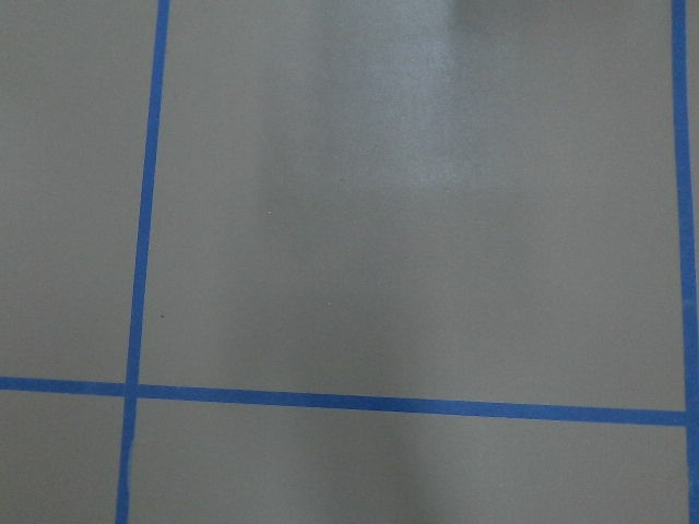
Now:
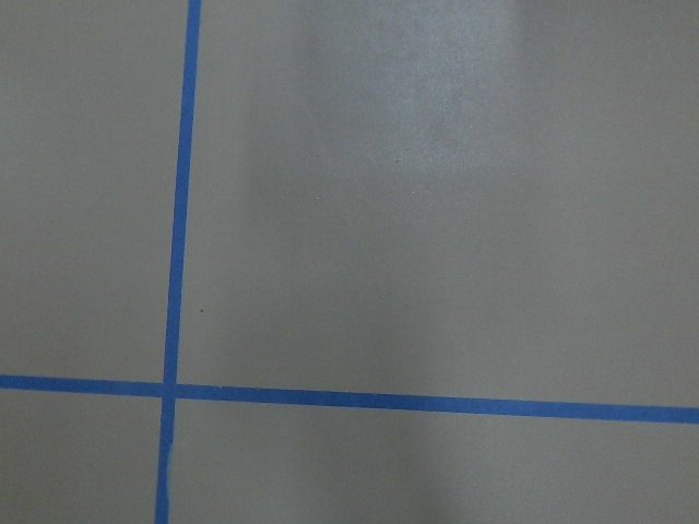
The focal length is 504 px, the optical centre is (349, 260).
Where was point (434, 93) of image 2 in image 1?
[378, 115]
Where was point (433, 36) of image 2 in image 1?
[377, 63]
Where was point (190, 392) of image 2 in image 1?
[154, 392]
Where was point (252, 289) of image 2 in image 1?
[210, 296]
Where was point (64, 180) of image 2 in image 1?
[38, 195]
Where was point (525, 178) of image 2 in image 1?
[461, 193]
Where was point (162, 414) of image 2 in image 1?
[124, 413]
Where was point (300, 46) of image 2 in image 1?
[257, 72]
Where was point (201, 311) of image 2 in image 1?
[162, 316]
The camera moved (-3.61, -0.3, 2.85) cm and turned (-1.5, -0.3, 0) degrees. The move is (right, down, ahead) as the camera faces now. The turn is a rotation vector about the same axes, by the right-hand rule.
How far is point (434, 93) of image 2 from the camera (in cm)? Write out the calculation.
Match in image 1: (378, 115)
Lens distortion: small
Without the rotation = (378, 115) rotated by (1.5, 0.3, 0) degrees = (381, 101)
Disparity in x = 381 - 434 = -53 px
Pixels from centre = 381 - 349 = 32 px
Depth = (focal length * move right - pixels from centre * move ahead) / disparity = (504 * (-3.61) - 32 * 2.85) / (-53) = (-1819.44 - 91.2) / (-53) = -1910.64 / (-53) = 36.0 cm
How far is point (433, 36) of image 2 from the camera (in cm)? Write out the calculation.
Match in image 1: (377, 63)
Lens distortion: small
Without the rotation = (377, 63) rotated by (1.5, 0.3, 0) degrees = (380, 48)
Disparity in x = 380 - 433 = -53 px
Pixels from centre = 380 - 349 = 31 px
Depth = (focal length * move right - pixels from centre * move ahead) / disparity = (504 * (-3.61) - 31 * 2.85) / (-53) = (-1819.44 - 88.35) / (-53) = -1907.79 / (-53) = 36.0 cm
